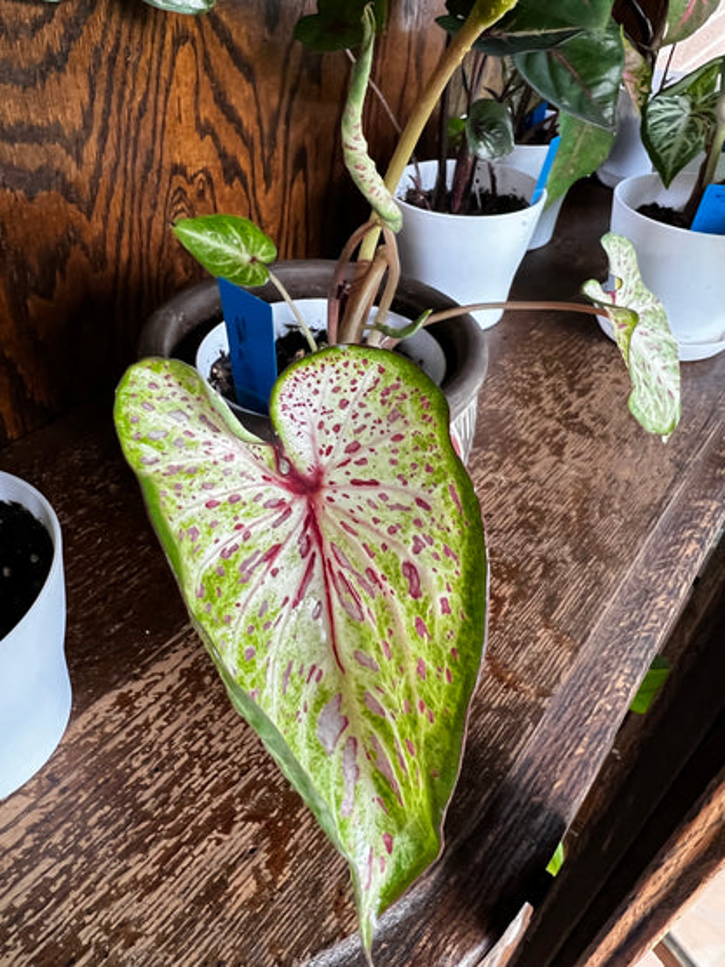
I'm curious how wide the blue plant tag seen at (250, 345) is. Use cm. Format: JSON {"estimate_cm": 2.1}
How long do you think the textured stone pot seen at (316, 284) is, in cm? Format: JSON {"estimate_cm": 16.4}
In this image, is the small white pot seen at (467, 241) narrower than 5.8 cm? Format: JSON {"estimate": false}
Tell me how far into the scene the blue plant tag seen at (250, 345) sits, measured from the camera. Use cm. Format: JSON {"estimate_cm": 52.2}
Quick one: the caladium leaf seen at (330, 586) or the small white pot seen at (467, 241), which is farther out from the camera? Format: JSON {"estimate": "small white pot"}
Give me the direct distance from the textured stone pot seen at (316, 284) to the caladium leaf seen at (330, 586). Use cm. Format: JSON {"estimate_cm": 21.7}
